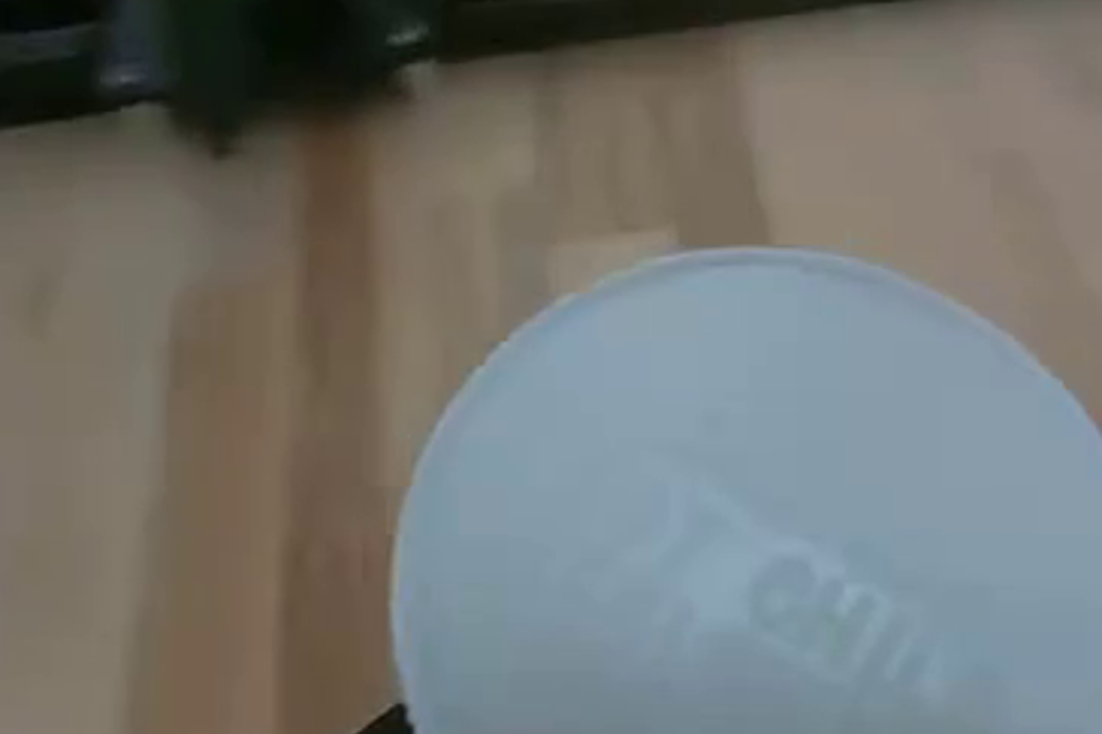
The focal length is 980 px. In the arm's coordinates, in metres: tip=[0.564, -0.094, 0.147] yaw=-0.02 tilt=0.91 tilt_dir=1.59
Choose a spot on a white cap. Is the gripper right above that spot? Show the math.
White cap: at (780, 590)
Going straight down, the gripper lands at: (700, 669)
Offset right in the image ≈ 0.003 m
Offset up in the image ≈ -0.014 m, ignoring height (the point only appears above the landing spot because of the viewpoint)
Image right, in the arm's axes = (cos(yaw), sin(yaw)) = (cos(-0.02), sin(-0.02)) = (1.000, -0.020)
Image up, in the arm's axes = (-sin(yaw), cos(yaw)) = (0.020, 1.000)
Move = offset right × image right + offset up × image up = 0.003 × (1.000, -0.020) + (-0.014) × (0.020, 1.000) = (0.003, -0.014) m
Goal = tip + move = (0.564, -0.094) + (0.003, -0.014) = (0.567, -0.108) m
Distance to move = √(0.003² + (-0.014)²) = 0.014 m
Lined up (within 0.02 m)? 0.014 < 0.02, so yes
